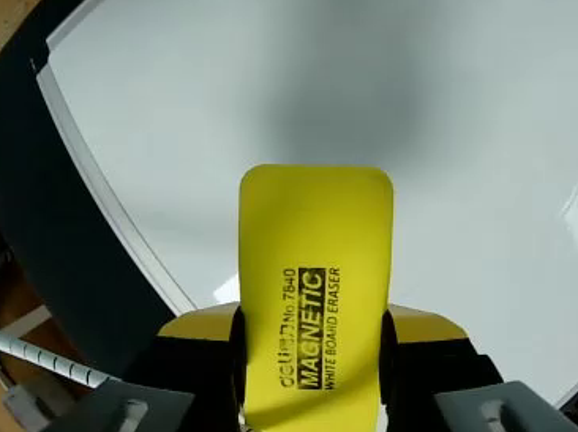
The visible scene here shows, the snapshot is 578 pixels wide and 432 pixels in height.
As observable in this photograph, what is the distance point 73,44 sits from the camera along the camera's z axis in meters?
0.193

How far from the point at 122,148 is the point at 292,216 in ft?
0.545

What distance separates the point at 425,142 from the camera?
194 millimetres

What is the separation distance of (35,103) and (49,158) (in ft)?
0.164

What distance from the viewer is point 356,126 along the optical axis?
0.637ft

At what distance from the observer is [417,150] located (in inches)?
7.67

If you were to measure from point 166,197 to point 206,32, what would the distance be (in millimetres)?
112

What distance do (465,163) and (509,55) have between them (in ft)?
0.293

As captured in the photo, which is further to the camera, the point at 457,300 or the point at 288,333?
the point at 457,300

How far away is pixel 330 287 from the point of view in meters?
0.094

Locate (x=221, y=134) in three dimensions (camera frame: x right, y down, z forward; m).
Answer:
(-0.042, -0.049, 0.199)

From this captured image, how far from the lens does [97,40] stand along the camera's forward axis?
0.192 metres

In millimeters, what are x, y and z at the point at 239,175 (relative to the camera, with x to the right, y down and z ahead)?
(-31, -24, 203)

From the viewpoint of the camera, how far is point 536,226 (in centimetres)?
20.0

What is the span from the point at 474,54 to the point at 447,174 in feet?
0.284

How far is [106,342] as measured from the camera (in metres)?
0.236

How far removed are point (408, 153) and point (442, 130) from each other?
0.095 feet

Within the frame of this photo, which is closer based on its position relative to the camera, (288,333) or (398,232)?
(288,333)

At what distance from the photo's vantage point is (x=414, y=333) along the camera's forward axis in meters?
0.084

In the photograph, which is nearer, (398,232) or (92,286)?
(398,232)

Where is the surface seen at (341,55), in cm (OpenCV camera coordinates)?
(3.2, -9.8, 18.7)
